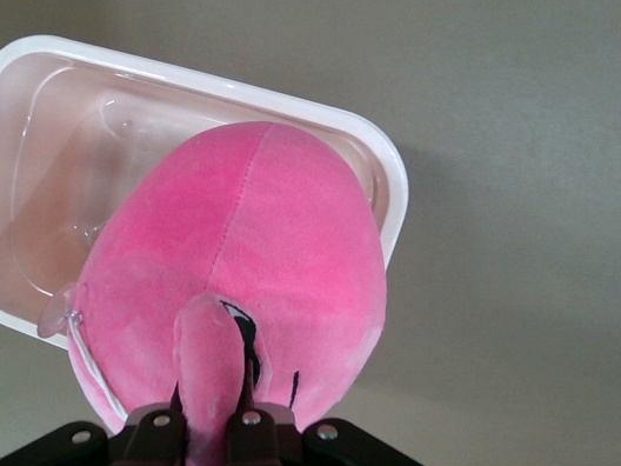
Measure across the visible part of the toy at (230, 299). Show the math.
True span: about 12.9 cm
Opposite edges: (130, 198), (334, 403)
Span in the image = sqrt((334 - 130)^2 + (403 - 198)^2) = 289 px
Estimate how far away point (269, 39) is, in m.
0.43
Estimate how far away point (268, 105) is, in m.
0.31
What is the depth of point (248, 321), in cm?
15.7
